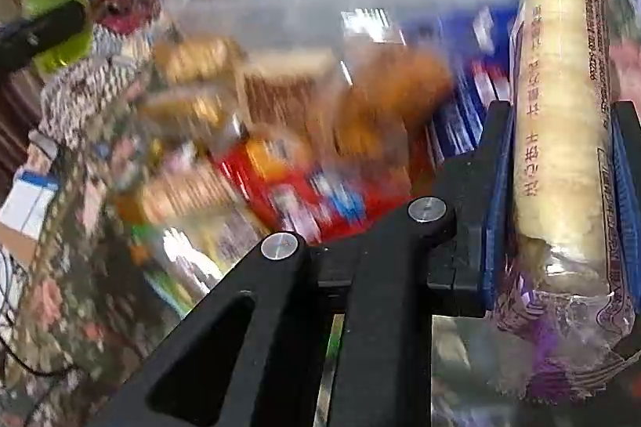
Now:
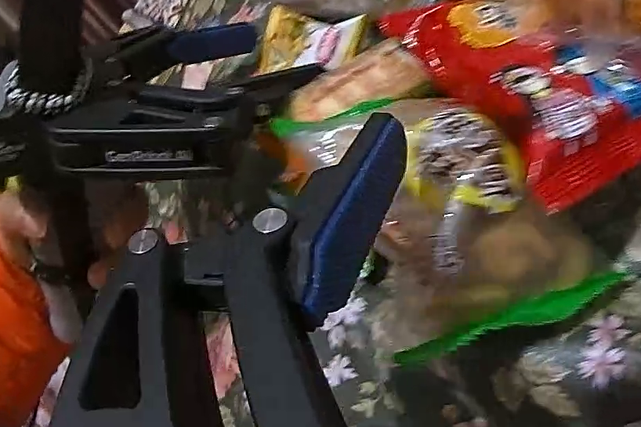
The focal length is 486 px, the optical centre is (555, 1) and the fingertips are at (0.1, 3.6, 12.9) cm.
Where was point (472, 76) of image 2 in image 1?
[256, 193]
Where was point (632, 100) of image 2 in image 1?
[349, 208]
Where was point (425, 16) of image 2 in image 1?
[233, 148]
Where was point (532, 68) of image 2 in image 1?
[289, 187]
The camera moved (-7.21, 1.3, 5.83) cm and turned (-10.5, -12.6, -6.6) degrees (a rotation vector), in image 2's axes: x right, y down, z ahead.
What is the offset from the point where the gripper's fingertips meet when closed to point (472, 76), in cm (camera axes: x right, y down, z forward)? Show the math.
Match in image 1: (256, 193)
Lens distortion: too large to triangulate
Depth ≈ 15.4 cm
Right of the camera = (x − centre x) × depth ÷ focal length = (472 − 555) × 15.4 ÷ 486 = -2.6 cm
Down from the camera = (y − centre y) × depth ÷ focal length = (76 − 1) × 15.4 ÷ 486 = 2.4 cm
From the fingertips = (right, down, depth) − fingertips = (-2.6, 2.4, 15.4) − (0.1, 3.6, 12.9) = (-2.7, -1.2, 2.5) cm
Is that point where the fingertips would close? no
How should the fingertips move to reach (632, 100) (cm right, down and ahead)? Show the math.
Match in image 1: (349, 208)
Lens distortion: too large to triangulate
Depth ≈ 13.9 cm
Right of the camera = (x − centre x) × depth ÷ focal length = (632 − 555) × 13.9 ÷ 486 = 2.2 cm
Down from the camera = (y − centre y) × depth ÷ focal length = (100 − 1) × 13.9 ÷ 486 = 2.8 cm
From the fingertips = (right, down, depth) − fingertips = (2.2, 2.8, 13.9) − (0.1, 3.6, 12.9) = (2.1, -0.8, 1.0) cm
Is that point where the fingertips would close? maybe
